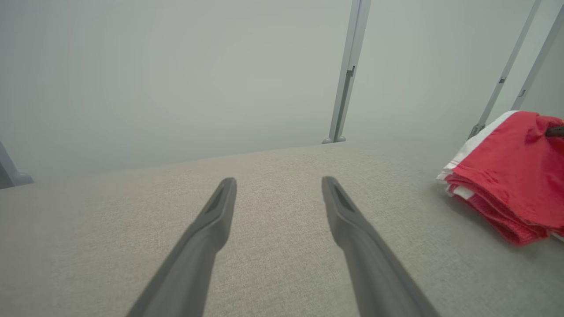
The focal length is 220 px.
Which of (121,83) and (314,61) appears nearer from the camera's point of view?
(121,83)

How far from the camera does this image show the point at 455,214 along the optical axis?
294 mm

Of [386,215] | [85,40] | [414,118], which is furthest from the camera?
[414,118]

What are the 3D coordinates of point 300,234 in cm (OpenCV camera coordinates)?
(2.0, 7.6, 24.5)

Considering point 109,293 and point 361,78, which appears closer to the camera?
point 109,293

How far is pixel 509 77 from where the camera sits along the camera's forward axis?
41.52 inches

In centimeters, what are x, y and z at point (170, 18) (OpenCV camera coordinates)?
(-26.9, -35.7, 49.9)

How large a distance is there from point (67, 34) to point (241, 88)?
1.348ft

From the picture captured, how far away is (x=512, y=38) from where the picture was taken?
98.3 cm

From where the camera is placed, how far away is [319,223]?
260 millimetres

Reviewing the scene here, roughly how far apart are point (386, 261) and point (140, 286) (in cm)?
21.1

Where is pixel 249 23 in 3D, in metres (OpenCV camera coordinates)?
(-0.090, -0.392, 0.577)

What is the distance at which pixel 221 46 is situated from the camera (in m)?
0.578

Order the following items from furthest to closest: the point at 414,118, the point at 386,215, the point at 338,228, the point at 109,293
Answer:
the point at 414,118 → the point at 386,215 → the point at 109,293 → the point at 338,228

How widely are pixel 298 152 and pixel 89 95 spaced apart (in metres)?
0.553

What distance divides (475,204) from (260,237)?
28.5 centimetres

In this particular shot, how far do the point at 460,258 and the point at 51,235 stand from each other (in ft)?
1.481

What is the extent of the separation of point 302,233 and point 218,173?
0.575 feet

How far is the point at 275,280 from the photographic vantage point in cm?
19.8

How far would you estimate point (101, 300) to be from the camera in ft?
0.559

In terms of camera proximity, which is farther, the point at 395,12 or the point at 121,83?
the point at 395,12

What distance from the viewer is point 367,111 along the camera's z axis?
0.904 m

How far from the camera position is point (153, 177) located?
33.3cm
